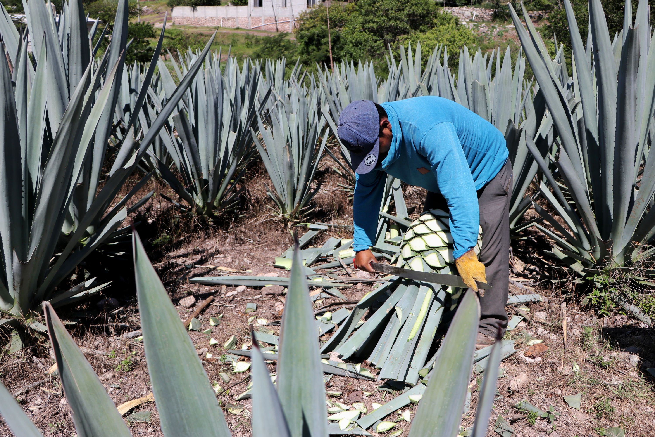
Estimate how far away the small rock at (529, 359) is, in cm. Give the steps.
Edge pixels: (517, 355), (542, 361)
True size ≈ 11.9 cm
Apparent size = sqrt((542 - 517)^2 + (361 - 355)^2) = 26 px
Focal length ≈ 410 px
Distance from the camera = focal length * true size / apparent size = 410 * 11.9 / 26 = 187.7 cm
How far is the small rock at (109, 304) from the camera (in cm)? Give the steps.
Edge pixels: (96, 304), (119, 304)
True size ≈ 13.1 cm
Apparent size = 119 - 96 = 23 px
Distance from the camera = focal length * true size / apparent size = 410 * 13.1 / 23 = 233.5 cm
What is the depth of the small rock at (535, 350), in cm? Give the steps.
Edge pixels: (524, 353), (547, 348)
True size ≈ 11.6 cm
Apparent size = sqrt((547 - 524)^2 + (353 - 348)^2) = 24 px
Distance from the camera = focal length * true size / apparent size = 410 * 11.6 / 24 = 198.2 cm
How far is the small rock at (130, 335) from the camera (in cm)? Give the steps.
Edge pixels: (121, 337), (141, 333)
True size ≈ 10.6 cm
Apparent size = sqrt((141 - 121)^2 + (337 - 333)^2) = 20 px
Distance from the camera = focal length * true size / apparent size = 410 * 10.6 / 20 = 217.3 cm
